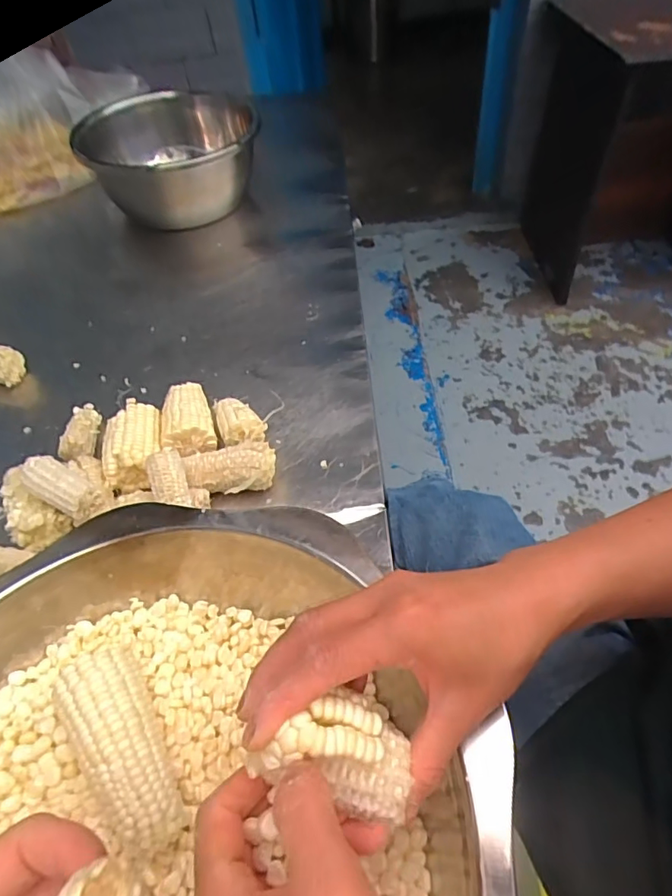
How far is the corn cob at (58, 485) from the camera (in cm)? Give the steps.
Endpoints: (22, 464), (94, 512)
Real size ≈ 7.8 cm
Apparent size = sqrt((94 - 22)^2 + (512 - 464)^2) = 87 px
Focal length ≈ 520 px
Depth = focal length * real size / apparent size = 520 * 7.8 / 87 = 46.6 cm
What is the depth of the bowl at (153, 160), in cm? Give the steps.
Endpoints: (69, 137), (256, 136)
Real size ≈ 32.4 cm
Apparent size = sqrt((256 - 69)^2 + (137 - 136)^2) = 187 px
Depth = focal length * real size / apparent size = 520 * 32.4 / 187 = 90.1 cm
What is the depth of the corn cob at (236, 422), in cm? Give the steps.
Endpoints: (215, 422), (265, 423)
Real size ≈ 5.4 cm
Apparent size = sqrt((265 - 215)^2 + (423 - 422)^2) = 50 px
Depth = focal length * real size / apparent size = 520 * 5.4 / 50 = 56.2 cm
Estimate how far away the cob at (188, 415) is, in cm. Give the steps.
Endpoints: (187, 382), (187, 456)
Real size ≈ 7.9 cm
Apparent size = 456 - 382 = 74 px
Depth = focal length * real size / apparent size = 520 * 7.9 / 74 = 55.5 cm
